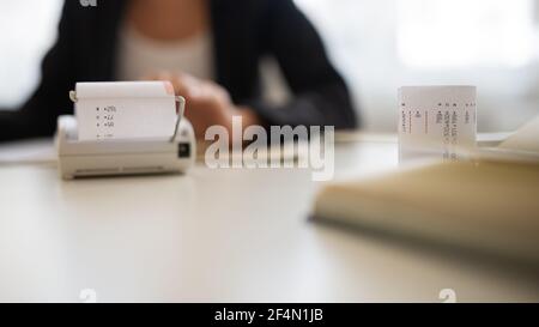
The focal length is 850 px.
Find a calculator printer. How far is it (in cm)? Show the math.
Position in the image: (123, 151)
Endpoints: (58, 153), (194, 149)
Span in the image = √((194 − 58)² + (153 − 149)²) = 136 px
True span ≈ 9.4 cm
Distance from the camera = focal length × true span ÷ span in the image = 850 × 9.4 ÷ 136 = 58.8 cm
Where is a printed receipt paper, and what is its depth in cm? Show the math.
Position in the image: (125, 110)
Endpoints: (76, 110), (175, 109)
Span in the image = √((175 − 76)² + (110 − 109)²) = 99 px
True span ≈ 5.5 cm
Distance from the camera = focal length × true span ÷ span in the image = 850 × 5.5 ÷ 99 = 47.2 cm
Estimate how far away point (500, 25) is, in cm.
53.4
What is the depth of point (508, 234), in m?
0.390
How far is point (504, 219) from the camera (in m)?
0.392
